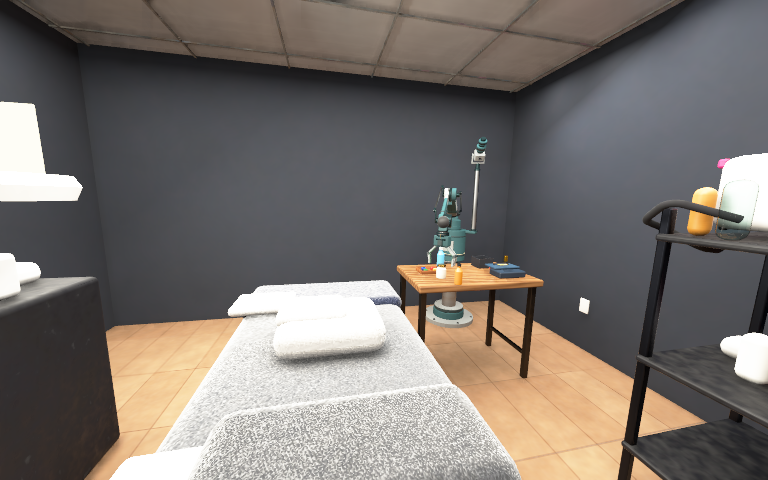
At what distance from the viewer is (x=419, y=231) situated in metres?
3.446

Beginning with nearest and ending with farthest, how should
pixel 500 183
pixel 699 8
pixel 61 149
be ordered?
pixel 699 8 → pixel 61 149 → pixel 500 183

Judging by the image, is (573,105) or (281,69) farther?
(281,69)

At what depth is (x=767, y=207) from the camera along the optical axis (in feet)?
2.952

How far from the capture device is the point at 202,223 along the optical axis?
9.590 feet

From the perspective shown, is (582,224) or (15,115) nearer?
(15,115)

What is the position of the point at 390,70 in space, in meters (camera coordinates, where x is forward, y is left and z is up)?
(2.925, -0.068, 1.786)

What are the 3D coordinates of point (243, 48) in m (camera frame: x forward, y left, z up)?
(2.504, 1.267, 1.727)

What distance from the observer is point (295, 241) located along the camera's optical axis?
3.150 meters

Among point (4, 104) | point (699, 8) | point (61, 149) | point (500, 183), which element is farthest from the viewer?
point (500, 183)

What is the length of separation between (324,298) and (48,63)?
10.115ft

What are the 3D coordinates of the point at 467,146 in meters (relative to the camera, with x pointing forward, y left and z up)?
(3.412, -1.027, 1.149)

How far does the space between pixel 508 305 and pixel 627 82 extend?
257.5 cm

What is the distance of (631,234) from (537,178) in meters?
1.167

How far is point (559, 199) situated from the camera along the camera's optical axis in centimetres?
283.5

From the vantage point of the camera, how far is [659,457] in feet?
3.837

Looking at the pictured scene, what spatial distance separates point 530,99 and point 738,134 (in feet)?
6.329

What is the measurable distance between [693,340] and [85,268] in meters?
4.838

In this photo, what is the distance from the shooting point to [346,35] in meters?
2.307

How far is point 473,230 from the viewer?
297.0 centimetres

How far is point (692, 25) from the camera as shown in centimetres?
180.1

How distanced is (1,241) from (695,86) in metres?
4.718

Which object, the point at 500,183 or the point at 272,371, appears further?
the point at 500,183
